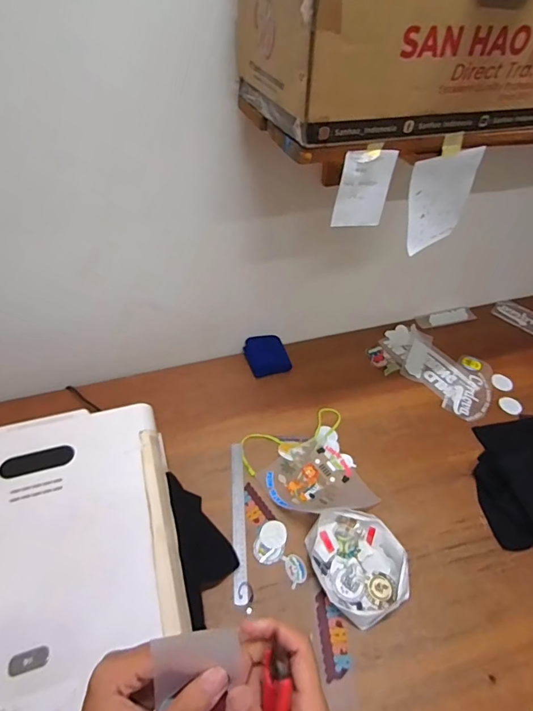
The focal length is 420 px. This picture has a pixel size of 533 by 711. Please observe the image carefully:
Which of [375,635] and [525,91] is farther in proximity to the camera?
[375,635]

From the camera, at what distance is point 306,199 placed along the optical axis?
3.288 feet

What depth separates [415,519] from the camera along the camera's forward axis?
878 millimetres

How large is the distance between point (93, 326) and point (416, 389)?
85.6 centimetres

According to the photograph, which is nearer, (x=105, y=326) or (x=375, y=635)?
(x=375, y=635)

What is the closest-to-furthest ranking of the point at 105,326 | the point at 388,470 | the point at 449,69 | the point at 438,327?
the point at 449,69 < the point at 388,470 < the point at 105,326 < the point at 438,327

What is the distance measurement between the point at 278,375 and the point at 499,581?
0.657 meters

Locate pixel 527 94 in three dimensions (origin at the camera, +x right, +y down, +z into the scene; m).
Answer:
(0.355, -0.355, 0.572)

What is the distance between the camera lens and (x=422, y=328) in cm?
130.3

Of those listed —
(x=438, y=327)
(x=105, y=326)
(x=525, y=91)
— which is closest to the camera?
(x=525, y=91)

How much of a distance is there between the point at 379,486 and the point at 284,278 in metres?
0.568

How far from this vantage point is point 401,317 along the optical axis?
1308 millimetres

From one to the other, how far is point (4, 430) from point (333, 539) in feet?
2.184

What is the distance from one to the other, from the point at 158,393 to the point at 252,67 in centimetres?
74.0

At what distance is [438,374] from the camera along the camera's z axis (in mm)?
1170

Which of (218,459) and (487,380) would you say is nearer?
(218,459)

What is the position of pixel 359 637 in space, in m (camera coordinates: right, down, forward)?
(0.161, 0.490, 0.729)

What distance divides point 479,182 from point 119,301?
38.46 inches

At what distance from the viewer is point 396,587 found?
76.4cm

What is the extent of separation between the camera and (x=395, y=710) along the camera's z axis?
2.175ft

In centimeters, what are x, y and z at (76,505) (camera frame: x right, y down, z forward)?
(-31.3, 24.8, 69.2)

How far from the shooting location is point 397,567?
78.3 cm

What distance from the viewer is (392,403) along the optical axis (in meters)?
1.090
